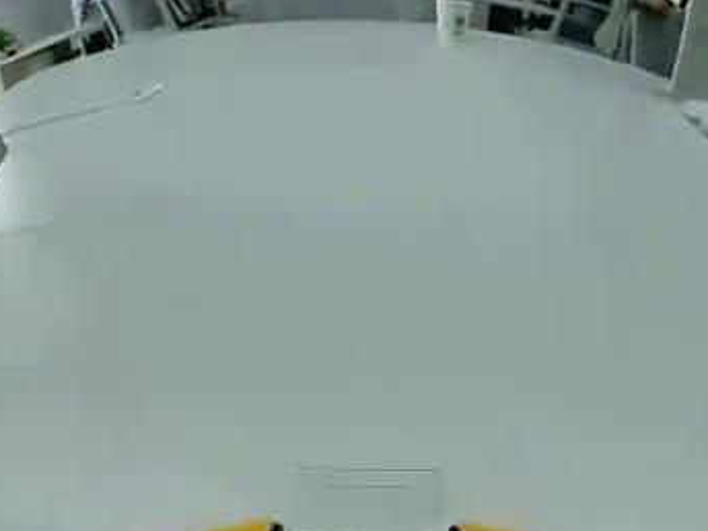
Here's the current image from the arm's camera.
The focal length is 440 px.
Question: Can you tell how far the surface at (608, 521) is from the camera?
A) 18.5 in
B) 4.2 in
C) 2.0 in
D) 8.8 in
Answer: B)

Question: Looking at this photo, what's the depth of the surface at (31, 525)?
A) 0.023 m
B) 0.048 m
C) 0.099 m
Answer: C)

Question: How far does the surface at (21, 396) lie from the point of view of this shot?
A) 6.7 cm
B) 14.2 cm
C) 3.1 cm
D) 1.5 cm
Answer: B)

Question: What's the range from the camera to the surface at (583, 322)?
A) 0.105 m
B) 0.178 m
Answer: B)

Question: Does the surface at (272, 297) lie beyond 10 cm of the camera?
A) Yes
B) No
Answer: A)

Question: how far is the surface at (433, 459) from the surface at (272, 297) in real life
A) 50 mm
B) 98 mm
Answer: B)

